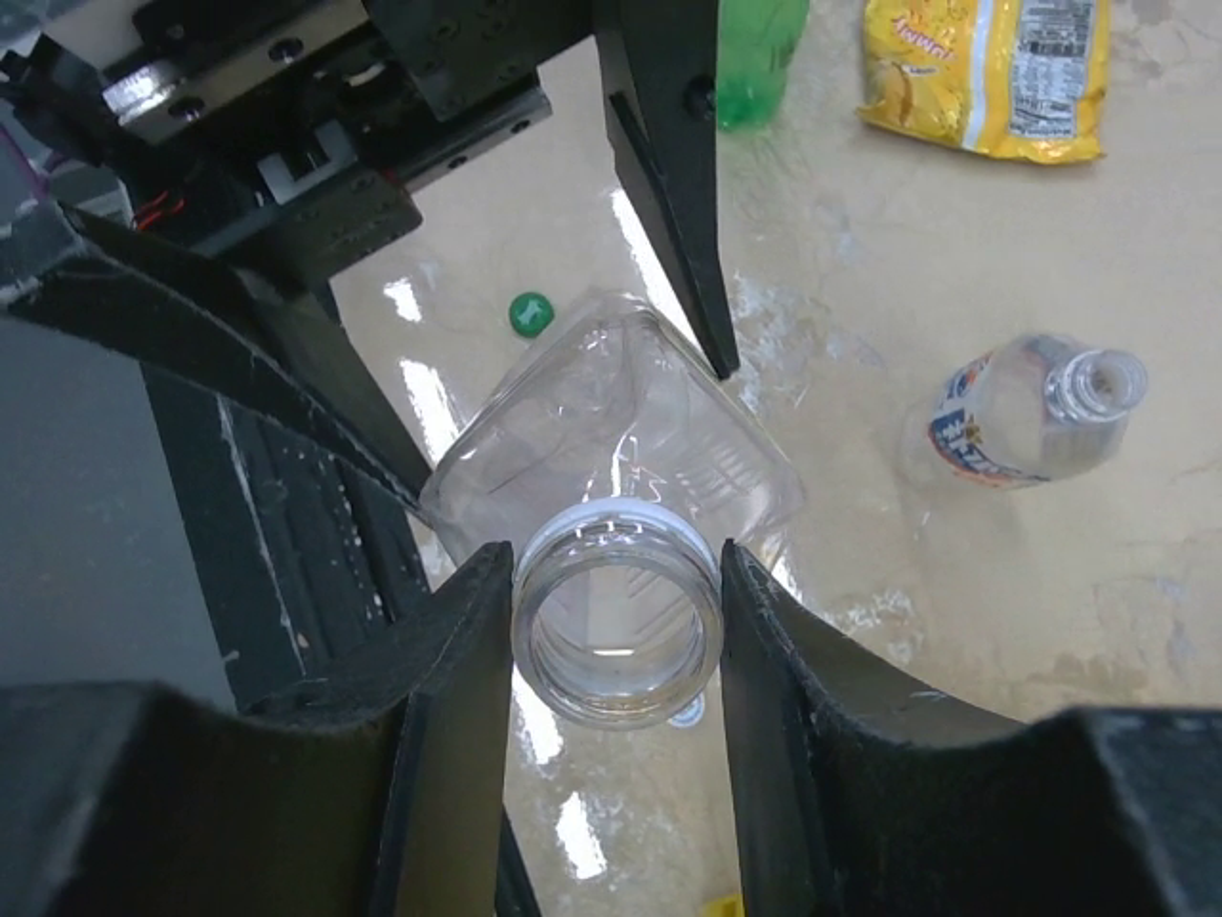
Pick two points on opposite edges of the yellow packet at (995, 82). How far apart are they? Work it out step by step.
True span ~ 16.4 cm
Opposite edges: (867, 82), (1106, 82)
Span in the image = 1106 - 867 = 239 px
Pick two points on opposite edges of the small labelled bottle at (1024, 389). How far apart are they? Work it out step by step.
True span ~ 7.3 cm
Opposite edges: (1024, 337), (1024, 486)
Span in the image = 486 - 337 = 149 px
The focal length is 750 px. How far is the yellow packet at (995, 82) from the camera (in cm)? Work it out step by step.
Distance from the camera = focal length * true span / span in the image = 750 * 16.4 / 239 = 51.5 cm
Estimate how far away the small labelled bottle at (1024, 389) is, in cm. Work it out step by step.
Distance from the camera = focal length * true span / span in the image = 750 * 7.3 / 149 = 36.7 cm
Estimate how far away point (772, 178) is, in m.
0.526
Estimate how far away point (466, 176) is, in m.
0.535
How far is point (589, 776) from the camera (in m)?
0.484
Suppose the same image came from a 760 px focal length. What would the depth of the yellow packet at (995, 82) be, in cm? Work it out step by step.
Distance from the camera = focal length * true span / span in the image = 760 * 16.4 / 239 = 52.2 cm
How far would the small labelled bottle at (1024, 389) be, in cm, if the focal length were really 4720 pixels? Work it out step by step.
Distance from the camera = focal length * true span / span in the image = 4720 * 7.3 / 149 = 231.2 cm
